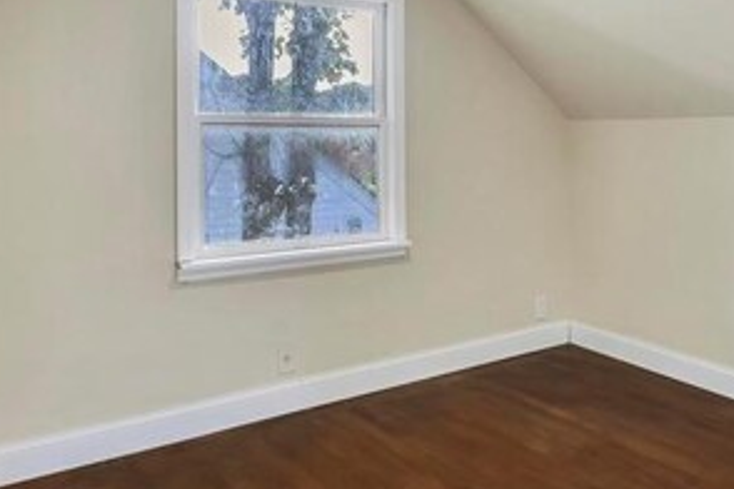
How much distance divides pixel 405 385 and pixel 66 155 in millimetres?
1893

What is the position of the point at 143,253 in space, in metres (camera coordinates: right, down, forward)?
(-0.88, 0.02, 3.05)

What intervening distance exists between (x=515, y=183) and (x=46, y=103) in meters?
2.37

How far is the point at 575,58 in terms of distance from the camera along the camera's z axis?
11.7 feet

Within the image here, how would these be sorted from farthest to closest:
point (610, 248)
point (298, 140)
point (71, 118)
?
point (610, 248) → point (298, 140) → point (71, 118)

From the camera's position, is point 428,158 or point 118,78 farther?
point 428,158

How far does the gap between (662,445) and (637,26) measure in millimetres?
1751

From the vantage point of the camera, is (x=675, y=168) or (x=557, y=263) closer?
(x=675, y=168)

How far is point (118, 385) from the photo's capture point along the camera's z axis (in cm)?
307

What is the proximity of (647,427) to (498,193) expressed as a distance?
55.5 inches

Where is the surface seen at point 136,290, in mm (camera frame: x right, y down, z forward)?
(-907, 164, 3060)

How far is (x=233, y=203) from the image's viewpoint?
328cm

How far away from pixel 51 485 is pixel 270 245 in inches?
47.7

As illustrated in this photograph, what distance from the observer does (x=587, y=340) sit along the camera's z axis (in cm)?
423

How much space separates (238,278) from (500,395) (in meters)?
1.36

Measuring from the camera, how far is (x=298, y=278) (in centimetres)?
341

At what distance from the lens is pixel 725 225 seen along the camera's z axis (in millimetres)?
3407

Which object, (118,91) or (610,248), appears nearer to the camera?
(118,91)

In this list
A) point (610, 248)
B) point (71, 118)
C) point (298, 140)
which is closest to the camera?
point (71, 118)

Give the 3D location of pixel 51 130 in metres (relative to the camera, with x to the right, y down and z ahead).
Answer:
(-1.17, -0.44, 2.82)

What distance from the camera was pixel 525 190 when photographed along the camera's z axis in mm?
4070

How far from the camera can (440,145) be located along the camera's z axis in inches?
147

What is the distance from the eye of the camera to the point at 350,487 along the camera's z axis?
2.76 metres
